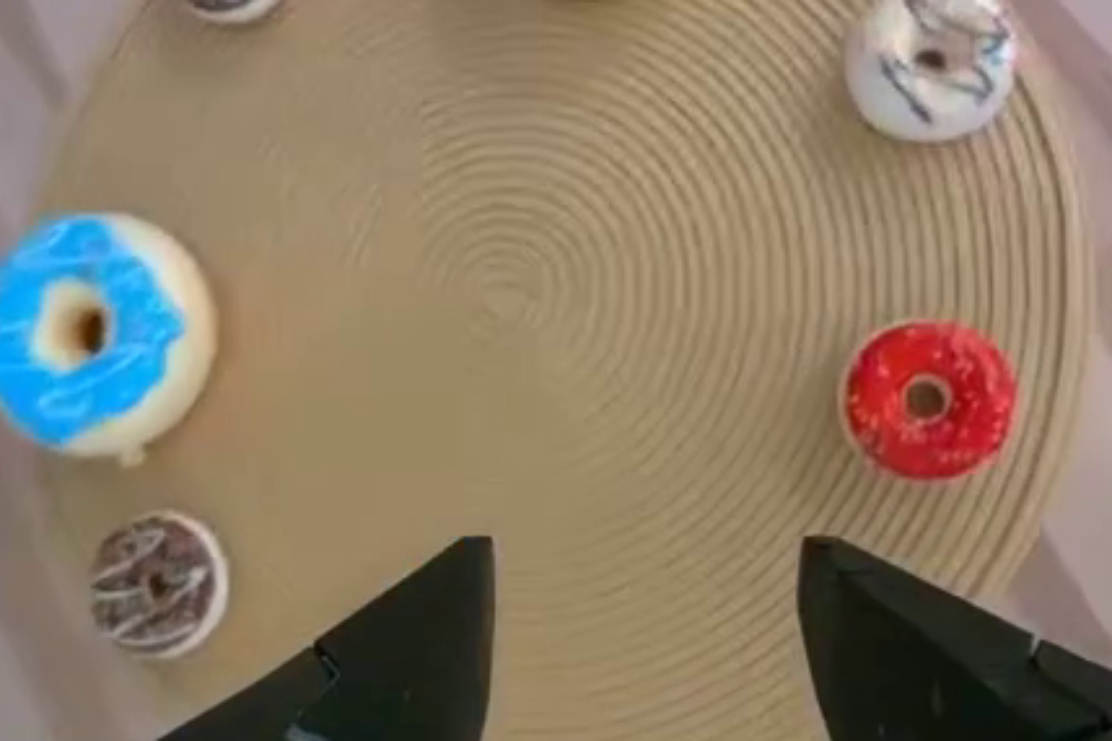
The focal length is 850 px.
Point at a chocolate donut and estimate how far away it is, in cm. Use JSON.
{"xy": [159, 563], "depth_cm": 28.2}
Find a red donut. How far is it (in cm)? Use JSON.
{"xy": [931, 379], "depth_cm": 24.7}
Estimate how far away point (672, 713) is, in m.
0.270
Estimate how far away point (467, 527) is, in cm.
28.3
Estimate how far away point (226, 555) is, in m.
0.294
